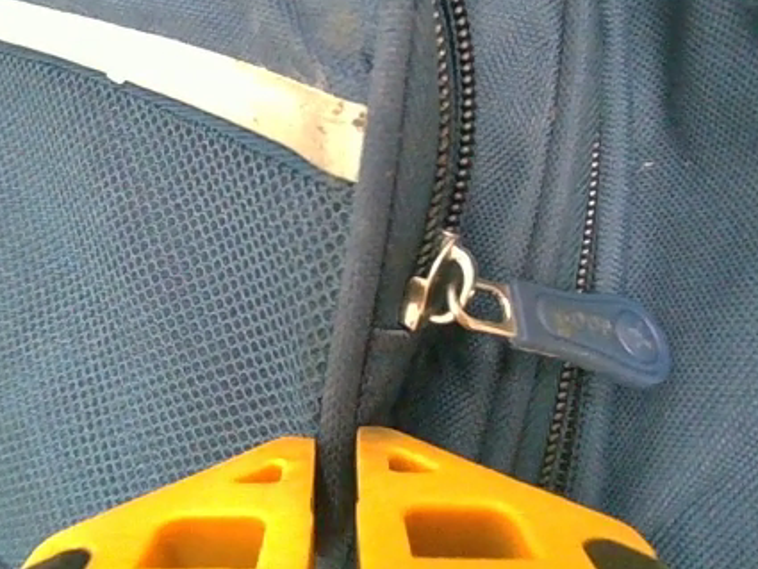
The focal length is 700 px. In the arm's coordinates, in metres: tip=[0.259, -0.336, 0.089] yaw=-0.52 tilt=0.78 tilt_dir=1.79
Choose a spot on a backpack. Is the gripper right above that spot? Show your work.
Backpack: pixel (120, 286)
Spot straight below the gripper: (471, 417)
Error right in the image ≈ -0.044 m
Error up in the image ≈ 0.024 m
Image right, in the arm's axes = (cos(yaw), sin(yaw)) = (cos(-0.52), sin(-0.52)) = (0.868, -0.497)
Image up, in the arm's axes = (-sin(yaw), cos(yaw)) = (0.497, 0.868)
Move = error right × image right + error up × image up = -0.044 × (0.868, -0.497) + 0.024 × (0.497, 0.868) = (-0.026, 0.043) m
New position = tip + move = (0.259, -0.336) + (-0.026, 0.043) = (0.233, -0.293) m
Distance to move = √((-0.026)² + 0.043²) = 0.050 m
Lined up (within 0.02 m)? 0.050 ≥ 0.02, so no
